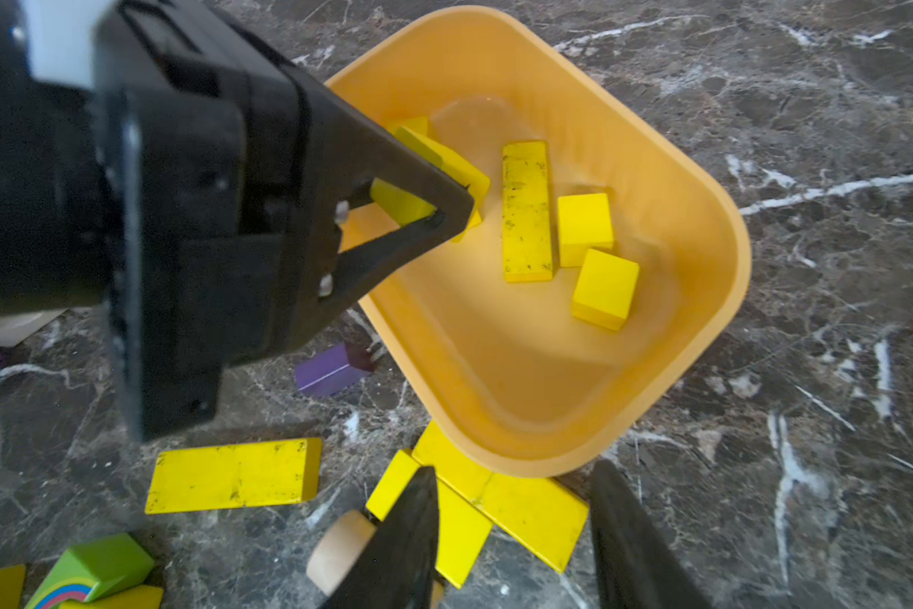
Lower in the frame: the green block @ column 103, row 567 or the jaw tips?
The green block @ column 103, row 567
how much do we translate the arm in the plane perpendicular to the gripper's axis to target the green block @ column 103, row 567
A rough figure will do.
205 millimetres to the left; 124 millimetres down
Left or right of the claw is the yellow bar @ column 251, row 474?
Left
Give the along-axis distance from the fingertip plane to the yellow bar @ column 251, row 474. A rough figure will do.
74 millimetres
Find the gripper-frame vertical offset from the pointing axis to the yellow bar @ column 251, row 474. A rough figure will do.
100 millimetres down
